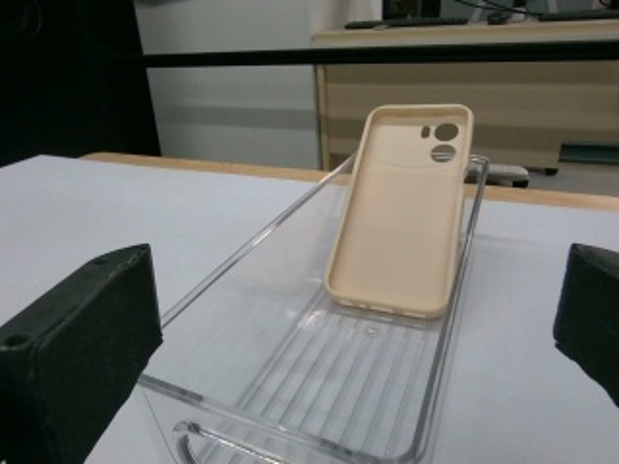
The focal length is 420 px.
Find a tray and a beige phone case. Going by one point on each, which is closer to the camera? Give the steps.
Tray: pixel (289, 377), depth ≈ 21.9 cm
Beige phone case: pixel (391, 265), depth ≈ 27.2 cm
Compare the depths: 21.9 < 27.2
Answer: tray
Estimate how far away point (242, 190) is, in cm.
47.2
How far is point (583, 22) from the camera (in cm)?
116.1
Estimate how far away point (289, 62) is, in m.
1.182
